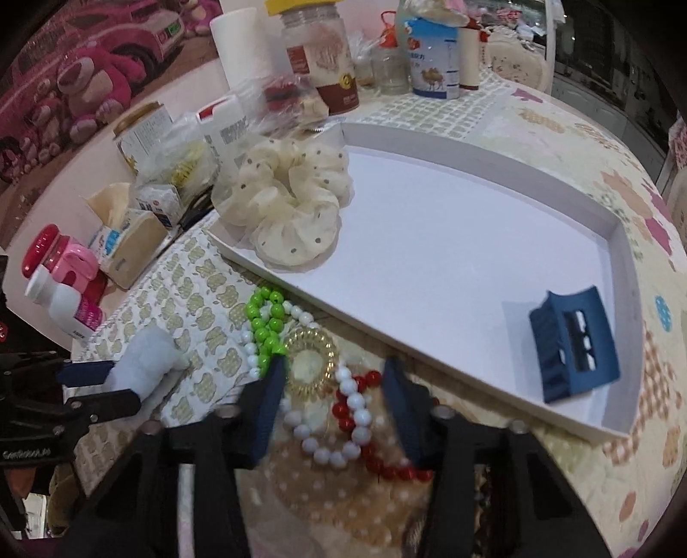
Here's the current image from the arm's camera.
Which sits closer to the camera, the spot at pixel (x=257, y=488) or the spot at pixel (x=184, y=219), in this frame? Answer in JSON.
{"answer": "spot at pixel (x=257, y=488)"}

Does the spot at pixel (x=351, y=339) appear deeper in the image than the spot at pixel (x=264, y=104)? Answer in JSON.
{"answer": false}

Tell me if the spot at pixel (x=362, y=451) is beyond 200 mm from the camera. Answer in JSON.
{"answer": false}

Of the two, the spot at pixel (x=220, y=420) and the spot at pixel (x=539, y=259), which is closest to the camera? Answer in JSON.
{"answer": "spot at pixel (x=220, y=420)"}

dist the spot at pixel (x=257, y=488) to the spot at pixel (x=184, y=219)? [mm] Answer in JSON.
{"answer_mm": 280}

